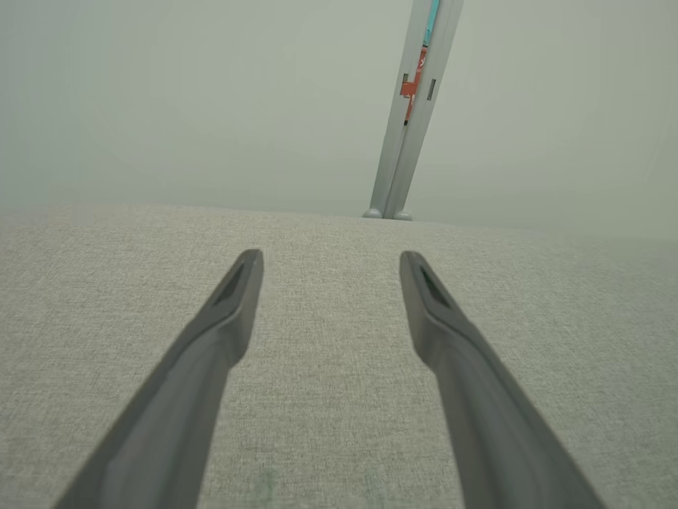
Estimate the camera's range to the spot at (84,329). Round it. Roughly 0.21 metres.
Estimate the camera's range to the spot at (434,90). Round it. Roughly 0.61 metres.
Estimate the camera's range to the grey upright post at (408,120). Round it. Roughly 0.64 metres.
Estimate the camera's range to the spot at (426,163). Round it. Roughly 0.69 metres.
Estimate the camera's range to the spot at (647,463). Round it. Roughly 0.20 metres.
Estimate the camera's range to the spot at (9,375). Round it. Roughly 0.18 metres.
